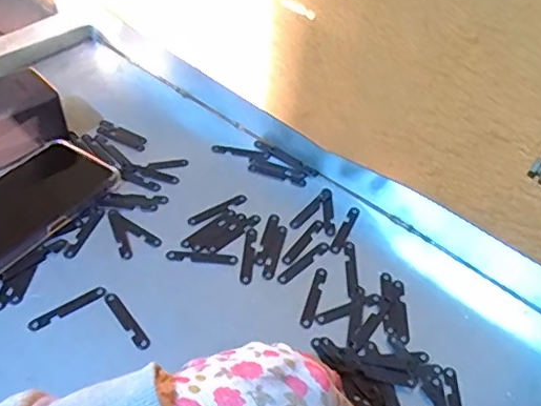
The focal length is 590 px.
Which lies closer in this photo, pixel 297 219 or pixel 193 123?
pixel 297 219

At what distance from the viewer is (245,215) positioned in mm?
469

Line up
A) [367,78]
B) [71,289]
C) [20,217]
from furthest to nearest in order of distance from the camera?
[367,78]
[20,217]
[71,289]

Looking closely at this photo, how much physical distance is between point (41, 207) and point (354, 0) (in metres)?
0.944

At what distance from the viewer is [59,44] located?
0.613 metres

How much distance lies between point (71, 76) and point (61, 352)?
12.43 inches

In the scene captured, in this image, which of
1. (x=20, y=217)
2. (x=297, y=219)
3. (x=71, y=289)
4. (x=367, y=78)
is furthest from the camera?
(x=367, y=78)

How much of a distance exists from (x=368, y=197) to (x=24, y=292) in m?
0.267

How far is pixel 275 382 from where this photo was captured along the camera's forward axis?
10.97 inches

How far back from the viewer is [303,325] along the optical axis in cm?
40.2

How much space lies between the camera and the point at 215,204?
47.6cm

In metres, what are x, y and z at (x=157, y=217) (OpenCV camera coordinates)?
(-0.089, 0.011, 0.471)

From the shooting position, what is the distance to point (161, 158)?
0.522 metres

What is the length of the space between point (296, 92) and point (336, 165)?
3.551 ft

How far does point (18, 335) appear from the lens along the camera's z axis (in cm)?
39.3

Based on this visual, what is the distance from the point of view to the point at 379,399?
36.9cm

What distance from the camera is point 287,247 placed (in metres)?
0.448

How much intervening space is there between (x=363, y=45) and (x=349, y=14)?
76 millimetres

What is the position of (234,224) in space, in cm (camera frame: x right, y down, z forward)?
(-2.7, 1.7, 46.1)

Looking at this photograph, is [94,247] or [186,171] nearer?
[94,247]

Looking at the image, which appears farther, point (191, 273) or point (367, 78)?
point (367, 78)

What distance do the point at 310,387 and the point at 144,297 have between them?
17.3 cm

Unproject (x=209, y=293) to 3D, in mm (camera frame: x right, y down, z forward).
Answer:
(-42, 64, 417)
